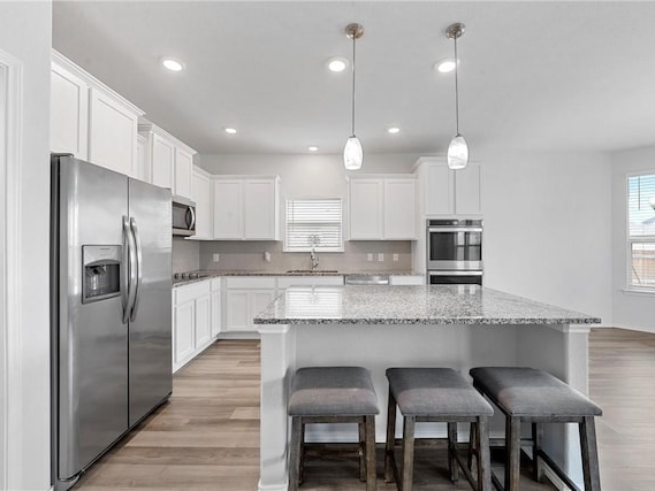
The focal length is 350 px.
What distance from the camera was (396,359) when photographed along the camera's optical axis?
205cm

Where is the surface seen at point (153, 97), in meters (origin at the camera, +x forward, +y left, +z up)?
(3.36, 1.66, 1.42)

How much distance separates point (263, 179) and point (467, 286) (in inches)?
128

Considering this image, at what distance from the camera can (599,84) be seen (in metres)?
3.04

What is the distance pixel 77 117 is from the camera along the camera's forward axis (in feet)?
7.23

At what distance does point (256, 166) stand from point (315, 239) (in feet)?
4.81

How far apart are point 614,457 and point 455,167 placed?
6.57 feet

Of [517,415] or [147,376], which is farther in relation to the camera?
[147,376]

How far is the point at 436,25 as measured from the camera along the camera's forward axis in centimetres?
223

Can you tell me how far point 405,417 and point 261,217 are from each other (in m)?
3.94

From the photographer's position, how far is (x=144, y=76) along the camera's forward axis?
295 centimetres

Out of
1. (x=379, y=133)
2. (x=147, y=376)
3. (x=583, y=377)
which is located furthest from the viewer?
(x=379, y=133)

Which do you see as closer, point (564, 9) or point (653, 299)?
point (564, 9)

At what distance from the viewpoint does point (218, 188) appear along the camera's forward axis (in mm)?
4972

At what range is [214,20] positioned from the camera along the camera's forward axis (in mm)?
2221

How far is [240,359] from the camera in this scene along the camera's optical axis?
3.94 metres

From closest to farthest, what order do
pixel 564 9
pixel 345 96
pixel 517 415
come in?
pixel 517 415 < pixel 564 9 < pixel 345 96

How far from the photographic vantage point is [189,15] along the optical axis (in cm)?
218

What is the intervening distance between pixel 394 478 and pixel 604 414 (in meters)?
1.86

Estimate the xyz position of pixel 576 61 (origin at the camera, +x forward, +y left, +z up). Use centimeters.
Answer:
(265, -194, 144)

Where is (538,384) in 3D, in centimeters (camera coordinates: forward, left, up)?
(153, -94, -62)

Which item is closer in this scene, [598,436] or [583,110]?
[598,436]

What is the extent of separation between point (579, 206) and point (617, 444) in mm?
4098
